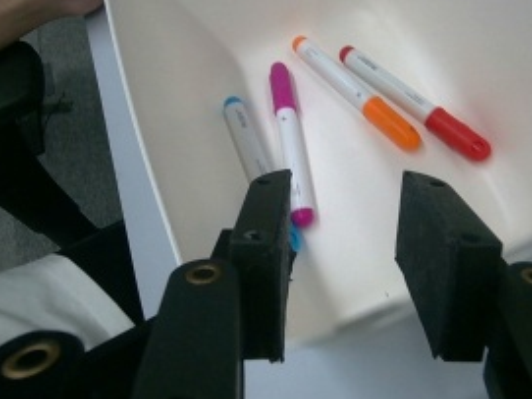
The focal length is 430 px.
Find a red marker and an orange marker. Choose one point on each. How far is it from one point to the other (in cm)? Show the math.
Red marker: pixel (444, 126), depth ≈ 28.6 cm
Orange marker: pixel (366, 101), depth ≈ 30.4 cm
Gap across the image ≈ 5.4 cm
Depth gap = 30.4 - 28.6 = 1.8 cm
Distance = √(gap across the image² + depth gap²) = √(5.4² + 1.8²) = 5.7 cm
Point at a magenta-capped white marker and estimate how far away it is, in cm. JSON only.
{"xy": [303, 197], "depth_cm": 29.0}
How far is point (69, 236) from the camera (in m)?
0.575
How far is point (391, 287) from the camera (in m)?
0.265
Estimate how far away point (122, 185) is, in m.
0.338
